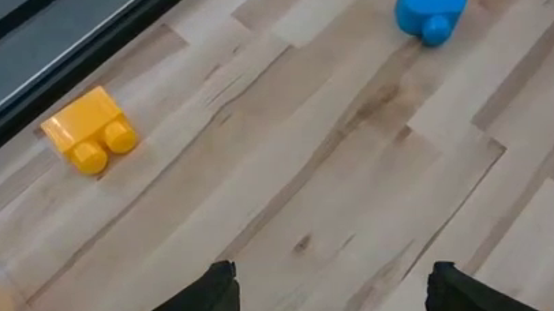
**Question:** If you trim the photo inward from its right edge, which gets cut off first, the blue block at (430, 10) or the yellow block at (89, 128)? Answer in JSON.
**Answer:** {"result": "the blue block"}

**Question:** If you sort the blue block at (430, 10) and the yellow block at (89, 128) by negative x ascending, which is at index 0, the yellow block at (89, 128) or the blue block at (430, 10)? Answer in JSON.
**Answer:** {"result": "the blue block"}

